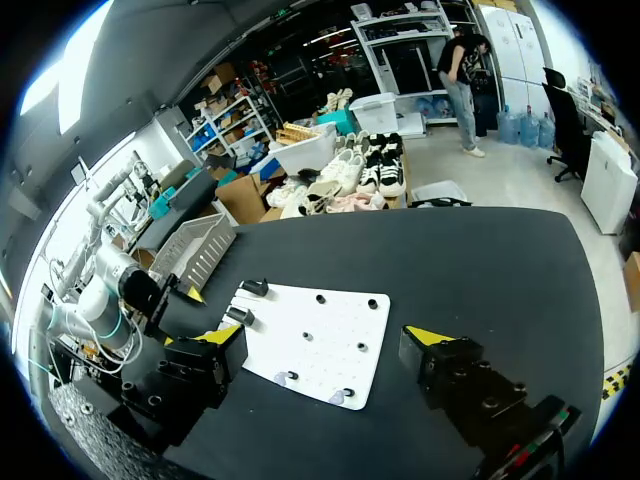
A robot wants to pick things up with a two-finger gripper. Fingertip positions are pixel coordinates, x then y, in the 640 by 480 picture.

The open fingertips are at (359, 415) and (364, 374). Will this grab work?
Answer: No

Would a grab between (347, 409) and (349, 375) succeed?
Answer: Yes

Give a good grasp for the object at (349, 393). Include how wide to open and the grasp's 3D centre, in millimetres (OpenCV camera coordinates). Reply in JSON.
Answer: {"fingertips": [[347, 404], [350, 380]], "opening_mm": 32, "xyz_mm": [29, 166, 207]}

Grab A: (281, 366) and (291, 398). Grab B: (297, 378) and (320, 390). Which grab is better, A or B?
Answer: A

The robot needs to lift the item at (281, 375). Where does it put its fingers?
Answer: [[274, 373], [308, 382]]

